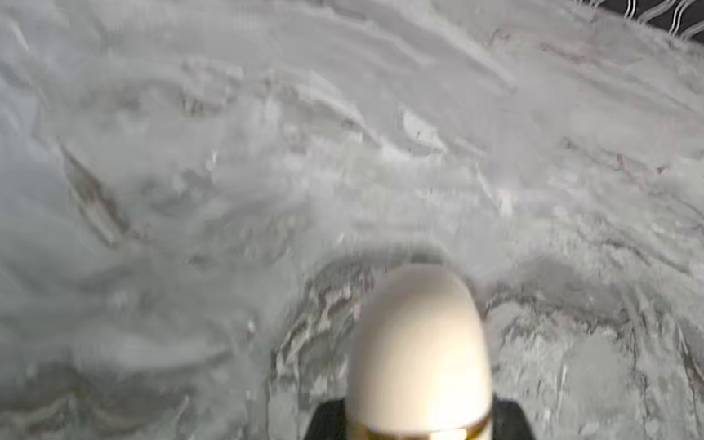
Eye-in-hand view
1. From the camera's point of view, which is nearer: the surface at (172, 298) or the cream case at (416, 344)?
The cream case at (416, 344) is closest.
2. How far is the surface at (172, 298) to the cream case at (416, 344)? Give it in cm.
Just about 18.4 cm.
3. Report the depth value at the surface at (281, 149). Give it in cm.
Around 30.6 cm.
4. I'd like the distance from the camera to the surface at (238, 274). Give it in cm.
Roughly 26.3 cm.
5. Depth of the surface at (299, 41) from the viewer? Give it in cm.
That's 35.4 cm.
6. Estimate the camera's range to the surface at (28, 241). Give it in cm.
I'd say 24.1 cm.
